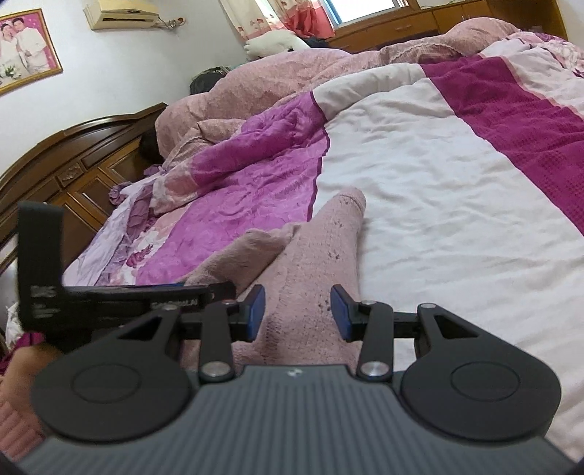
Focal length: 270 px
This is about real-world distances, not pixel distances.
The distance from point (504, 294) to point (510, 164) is 7 in.
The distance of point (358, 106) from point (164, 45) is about 102 in.
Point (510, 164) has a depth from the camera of 10 in.
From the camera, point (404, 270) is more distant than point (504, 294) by 3 in.
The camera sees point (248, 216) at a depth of 19 in.
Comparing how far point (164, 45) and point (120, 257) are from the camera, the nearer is point (120, 257).
